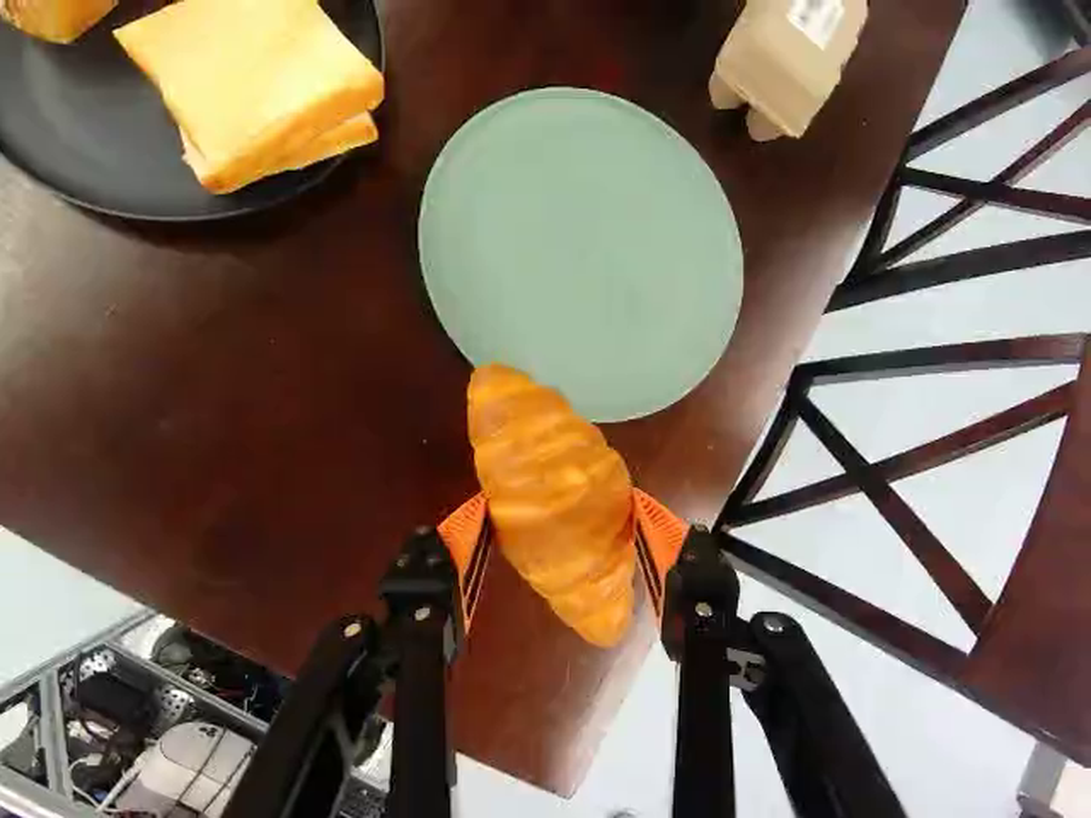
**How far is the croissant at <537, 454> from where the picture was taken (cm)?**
approx. 16.7 cm

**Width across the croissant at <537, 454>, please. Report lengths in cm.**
approx. 6.1 cm

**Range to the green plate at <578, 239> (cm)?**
approx. 31.5 cm

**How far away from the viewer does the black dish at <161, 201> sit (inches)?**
approx. 9.6 in

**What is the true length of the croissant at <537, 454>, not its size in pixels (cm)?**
approx. 13.3 cm

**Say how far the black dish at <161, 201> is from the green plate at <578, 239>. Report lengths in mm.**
approx. 270 mm

